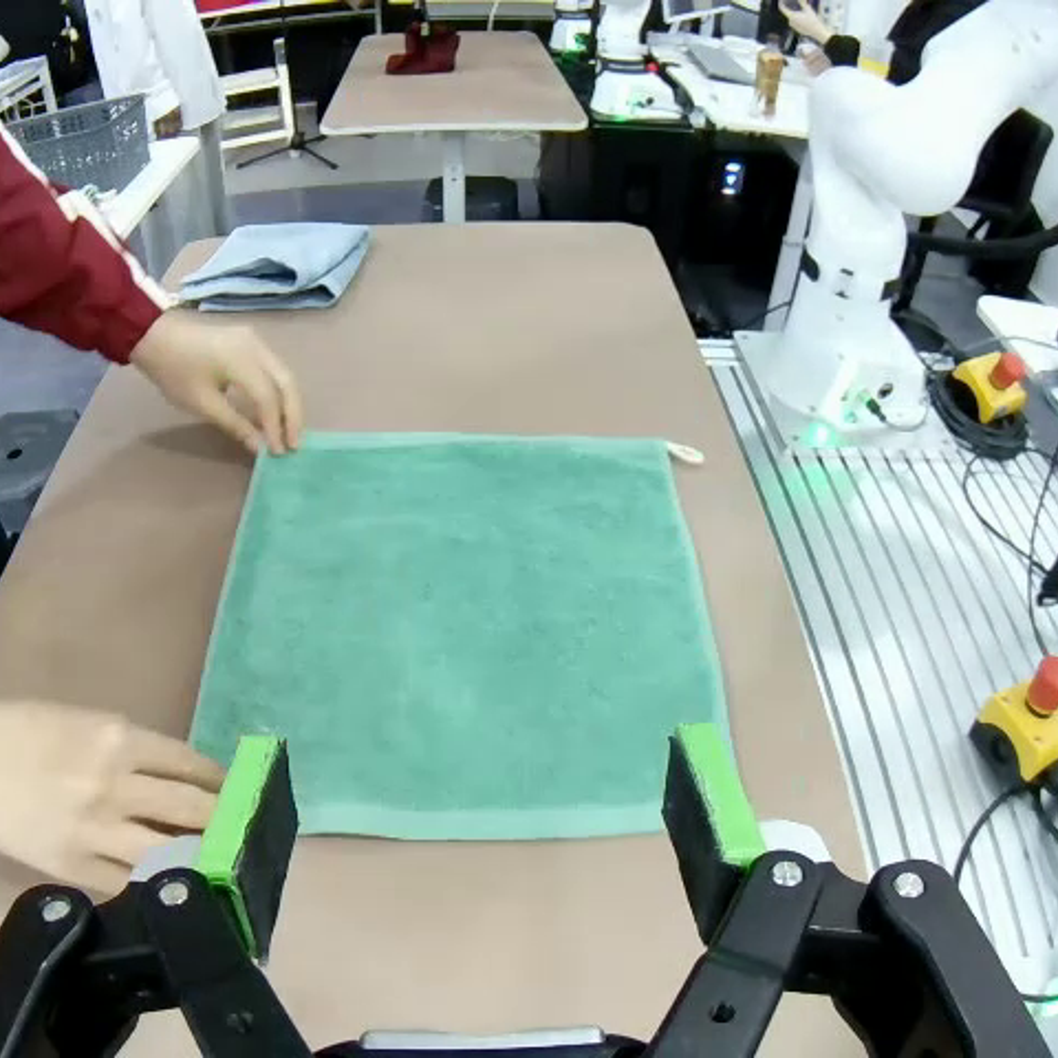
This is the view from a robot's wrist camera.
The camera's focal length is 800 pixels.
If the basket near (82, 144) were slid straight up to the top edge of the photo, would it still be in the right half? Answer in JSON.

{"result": "no"}

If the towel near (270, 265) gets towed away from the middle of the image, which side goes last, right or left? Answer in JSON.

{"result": "right"}

